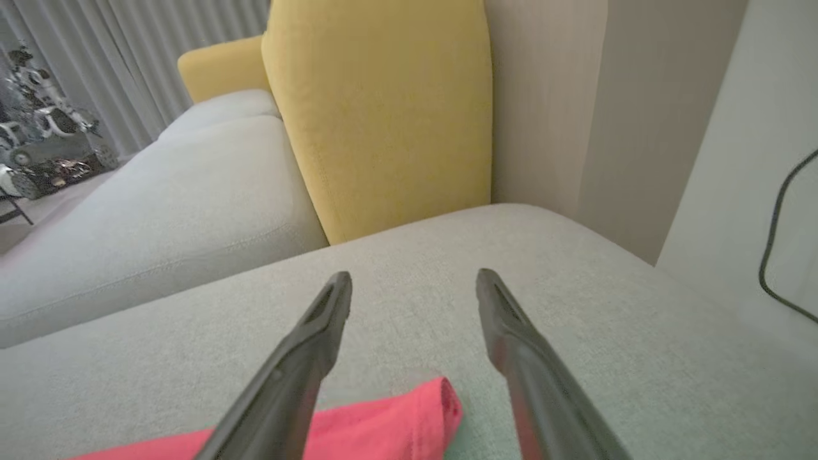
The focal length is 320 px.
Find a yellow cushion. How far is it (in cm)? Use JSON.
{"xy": [379, 62], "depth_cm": 39.1}
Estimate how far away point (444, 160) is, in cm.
49.3
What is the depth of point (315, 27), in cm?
35.9
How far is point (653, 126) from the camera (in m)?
0.407
